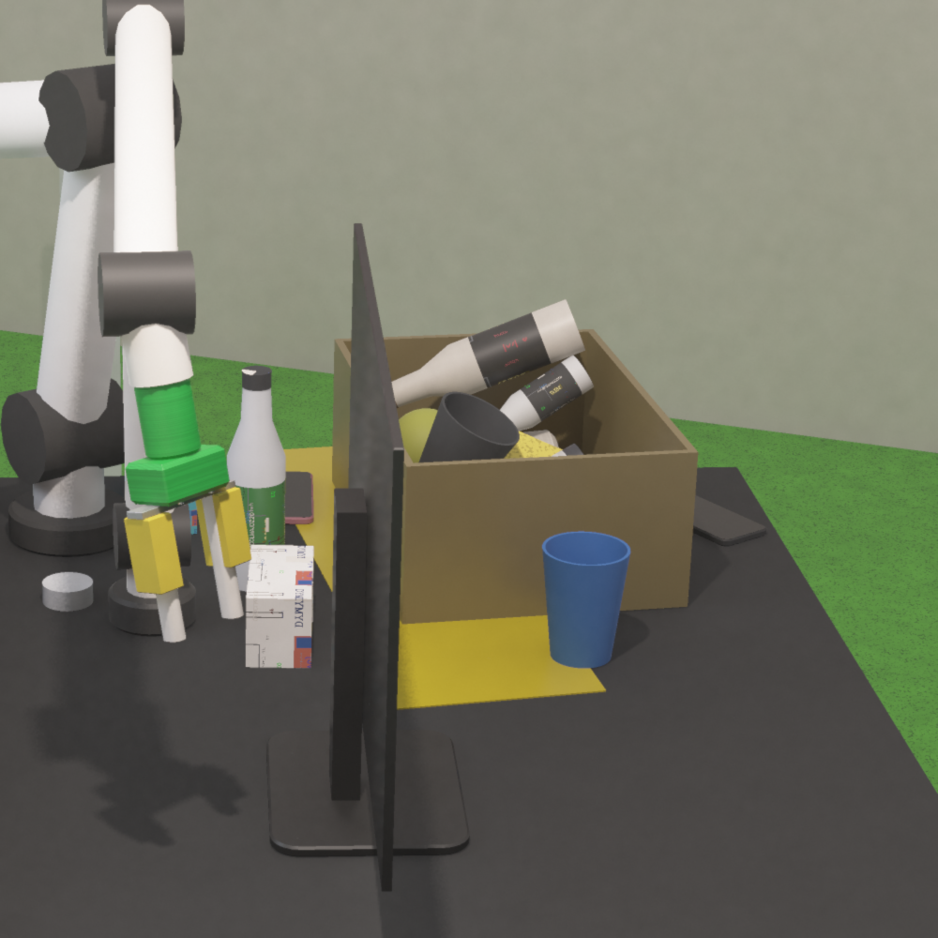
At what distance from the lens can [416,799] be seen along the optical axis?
2362 millimetres

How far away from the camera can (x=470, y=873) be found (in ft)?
7.431

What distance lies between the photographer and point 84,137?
261.3 cm

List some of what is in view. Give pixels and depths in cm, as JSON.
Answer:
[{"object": "cup", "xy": [583, 596], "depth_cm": 260.7}, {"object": "monitor", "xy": [366, 658], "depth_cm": 229.5}]

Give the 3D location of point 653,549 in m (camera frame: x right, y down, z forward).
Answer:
(0.188, 0.082, 2.760)

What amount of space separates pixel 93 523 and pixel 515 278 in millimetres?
3225

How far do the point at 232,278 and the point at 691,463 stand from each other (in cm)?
358.0

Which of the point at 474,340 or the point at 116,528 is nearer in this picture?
the point at 116,528

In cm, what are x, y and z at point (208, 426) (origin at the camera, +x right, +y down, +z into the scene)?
(-56.3, -9.2, 586.2)

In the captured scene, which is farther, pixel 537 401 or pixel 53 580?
pixel 537 401

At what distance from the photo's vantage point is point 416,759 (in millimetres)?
2434

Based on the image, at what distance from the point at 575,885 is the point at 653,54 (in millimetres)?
3715

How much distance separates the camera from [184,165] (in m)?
6.144

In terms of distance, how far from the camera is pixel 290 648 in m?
2.617

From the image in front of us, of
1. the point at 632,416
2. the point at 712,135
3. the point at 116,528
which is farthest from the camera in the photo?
the point at 712,135

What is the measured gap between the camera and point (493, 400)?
3090mm

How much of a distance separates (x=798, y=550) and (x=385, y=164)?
1.359 m

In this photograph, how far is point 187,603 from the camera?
268.8 centimetres
